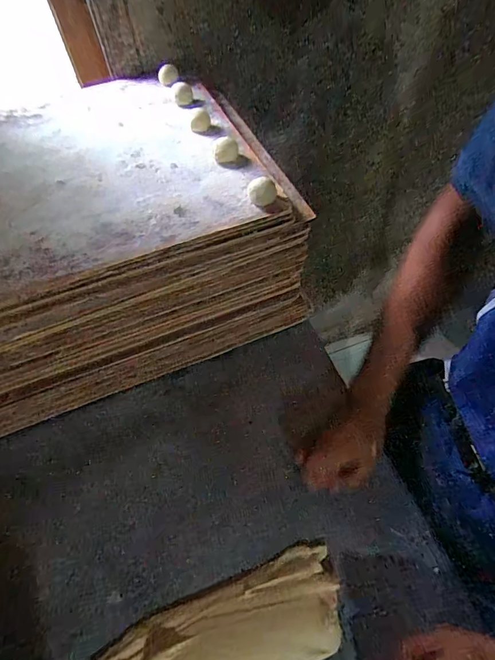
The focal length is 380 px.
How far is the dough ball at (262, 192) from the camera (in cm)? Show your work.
Opposite edges: (262, 176), (262, 208)
True size ≈ 3.6 cm
Size in the image = 208 − 176 = 32 px
Depth = focal length × true size ÷ size in the image = 380 × 3.6 ÷ 32 = 42.8 cm
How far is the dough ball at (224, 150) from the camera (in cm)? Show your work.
Opposite edges: (226, 136), (226, 164)
True size ≈ 3.5 cm
Size in the image = 164 − 136 = 28 px
Depth = focal length × true size ÷ size in the image = 380 × 3.5 ÷ 28 = 47.5 cm
